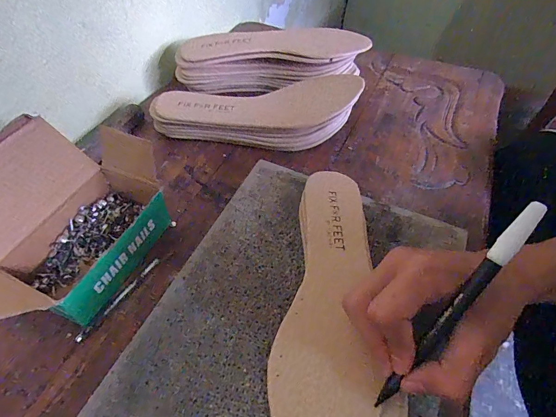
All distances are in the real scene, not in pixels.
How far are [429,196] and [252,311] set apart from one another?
9.10 inches

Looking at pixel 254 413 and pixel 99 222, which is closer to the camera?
pixel 254 413

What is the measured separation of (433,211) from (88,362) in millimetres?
340

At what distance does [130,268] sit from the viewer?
0.956 feet

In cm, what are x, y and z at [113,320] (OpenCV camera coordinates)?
(-13.5, 9.2, 27.9)

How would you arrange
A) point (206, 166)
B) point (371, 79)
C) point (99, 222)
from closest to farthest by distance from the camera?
1. point (99, 222)
2. point (206, 166)
3. point (371, 79)

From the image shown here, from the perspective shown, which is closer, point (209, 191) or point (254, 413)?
point (254, 413)

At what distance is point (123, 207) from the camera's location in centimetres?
33.2

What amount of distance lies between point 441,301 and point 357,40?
36.8 cm

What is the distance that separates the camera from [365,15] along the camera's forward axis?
1.079 meters

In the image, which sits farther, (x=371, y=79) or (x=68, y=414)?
(x=371, y=79)

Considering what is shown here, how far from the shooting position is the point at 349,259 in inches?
10.96

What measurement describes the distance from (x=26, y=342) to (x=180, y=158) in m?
0.225

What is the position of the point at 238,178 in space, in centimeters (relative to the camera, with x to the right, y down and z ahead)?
(-4.4, -3.4, 38.3)

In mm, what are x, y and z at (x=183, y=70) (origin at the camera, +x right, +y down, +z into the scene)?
(-123, -180, 445)

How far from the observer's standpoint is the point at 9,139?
273mm

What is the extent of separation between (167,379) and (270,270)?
0.112m

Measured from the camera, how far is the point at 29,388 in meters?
0.249

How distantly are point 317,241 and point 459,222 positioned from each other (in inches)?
6.37

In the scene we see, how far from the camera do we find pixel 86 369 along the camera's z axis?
0.841 ft

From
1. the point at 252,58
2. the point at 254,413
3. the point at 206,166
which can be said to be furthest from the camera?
the point at 252,58

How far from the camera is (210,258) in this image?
29.8cm

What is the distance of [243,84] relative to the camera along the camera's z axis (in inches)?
18.43
